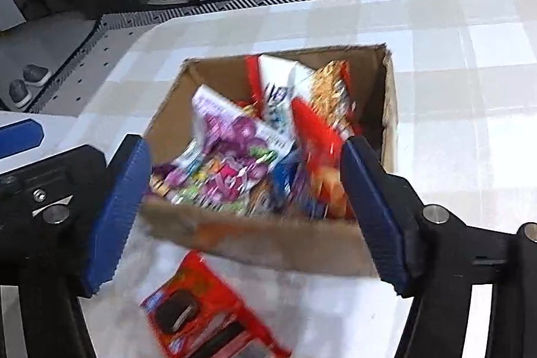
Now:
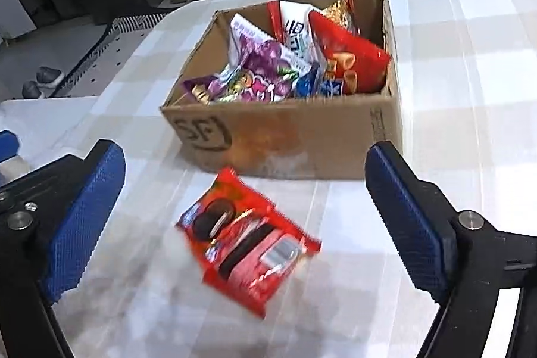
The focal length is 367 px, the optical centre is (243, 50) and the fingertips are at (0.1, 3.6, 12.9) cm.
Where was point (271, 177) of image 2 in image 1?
[244, 261]
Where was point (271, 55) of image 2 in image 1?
[244, 133]
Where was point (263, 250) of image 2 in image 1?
[228, 355]
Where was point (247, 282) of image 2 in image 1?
out of view
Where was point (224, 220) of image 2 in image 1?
[187, 314]
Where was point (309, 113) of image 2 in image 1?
[282, 229]
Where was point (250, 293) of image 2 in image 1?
out of view
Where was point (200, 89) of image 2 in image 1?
[158, 178]
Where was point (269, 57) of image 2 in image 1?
[241, 136]
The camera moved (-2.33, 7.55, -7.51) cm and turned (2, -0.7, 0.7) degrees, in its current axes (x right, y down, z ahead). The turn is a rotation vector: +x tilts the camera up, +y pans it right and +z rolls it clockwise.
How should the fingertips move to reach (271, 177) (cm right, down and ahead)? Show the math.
Same point in image 1: (244, 261)
Lens distortion: too large to triangulate
Depth: about 37.2 cm
Right of the camera: about 3.0 cm
Down from the camera: about 13.5 cm
Offset = (right, down, depth) - fingertips = (3.0, 13.5, 37.2) - (0.1, 3.6, 12.9) = (2.9, 9.9, 24.3) cm
Between the fingers? no
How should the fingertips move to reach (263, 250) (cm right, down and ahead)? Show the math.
Same point in image 1: (228, 355)
Lens distortion: too large to triangulate
Depth: about 27.9 cm
Right of the camera: about 1.7 cm
Down from the camera: about 17.1 cm
Offset = (right, down, depth) - fingertips = (1.7, 17.1, 27.9) - (0.1, 3.6, 12.9) = (1.6, 13.5, 15.0) cm
Between the fingers? no
